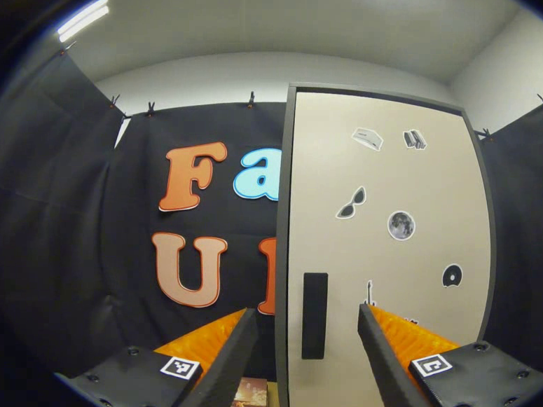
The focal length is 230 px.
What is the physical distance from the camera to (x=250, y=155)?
887mm

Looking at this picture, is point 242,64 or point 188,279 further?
point 242,64

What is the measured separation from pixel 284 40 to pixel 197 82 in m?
0.75

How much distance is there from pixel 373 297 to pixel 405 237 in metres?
0.10

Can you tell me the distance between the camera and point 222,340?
0.10 meters

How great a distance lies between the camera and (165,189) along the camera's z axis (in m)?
0.86

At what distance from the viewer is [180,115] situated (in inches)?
39.56

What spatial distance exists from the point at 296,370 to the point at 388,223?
29.2 cm

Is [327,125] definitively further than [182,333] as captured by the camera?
No

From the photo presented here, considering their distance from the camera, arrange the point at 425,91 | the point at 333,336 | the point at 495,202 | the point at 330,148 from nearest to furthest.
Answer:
the point at 333,336 → the point at 330,148 → the point at 495,202 → the point at 425,91

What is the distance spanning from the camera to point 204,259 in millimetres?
732

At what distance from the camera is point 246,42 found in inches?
50.90

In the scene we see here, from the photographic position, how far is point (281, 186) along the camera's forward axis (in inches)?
12.46

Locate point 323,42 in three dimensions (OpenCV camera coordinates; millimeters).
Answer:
(324, -1406, 1255)

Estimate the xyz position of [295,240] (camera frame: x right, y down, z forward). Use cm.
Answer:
(3.1, 5.6, 29.2)

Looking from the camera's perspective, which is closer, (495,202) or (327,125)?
(327,125)

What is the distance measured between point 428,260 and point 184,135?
1050 millimetres

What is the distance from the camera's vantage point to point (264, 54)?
129.4 centimetres

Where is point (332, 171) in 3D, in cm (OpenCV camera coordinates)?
(8.6, -5.2, 30.7)

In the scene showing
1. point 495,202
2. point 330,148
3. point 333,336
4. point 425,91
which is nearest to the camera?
point 333,336

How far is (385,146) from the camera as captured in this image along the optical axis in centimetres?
30.4

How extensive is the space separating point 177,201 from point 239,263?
37.2cm

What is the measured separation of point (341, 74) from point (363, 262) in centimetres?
151.9
